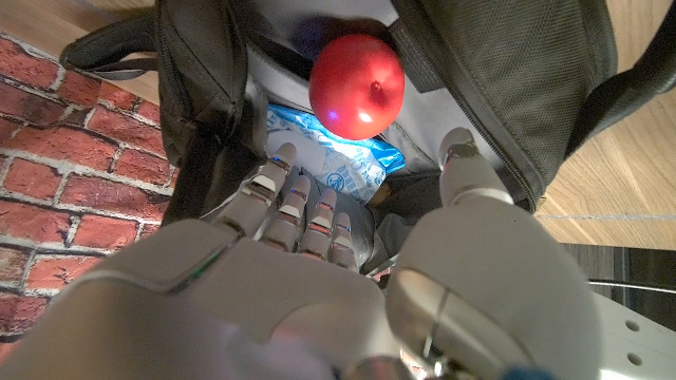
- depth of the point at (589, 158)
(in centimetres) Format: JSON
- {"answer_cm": 31.9}
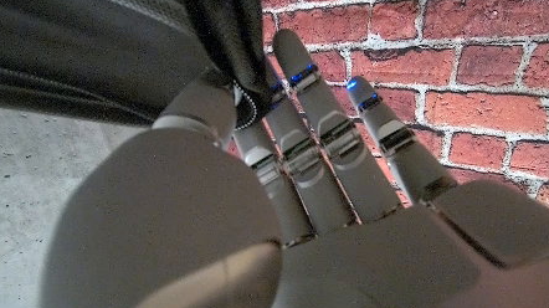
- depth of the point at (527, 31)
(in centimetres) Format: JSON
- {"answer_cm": 35.5}
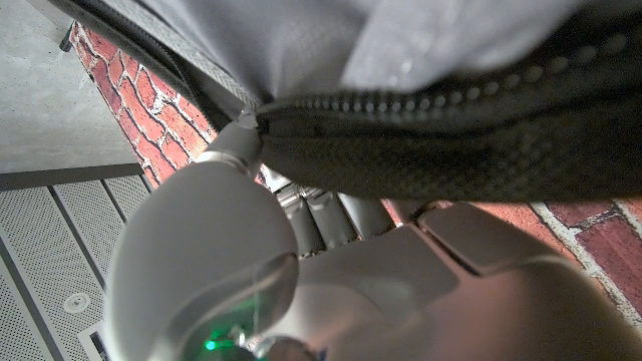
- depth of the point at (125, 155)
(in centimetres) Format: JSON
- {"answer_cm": 129.2}
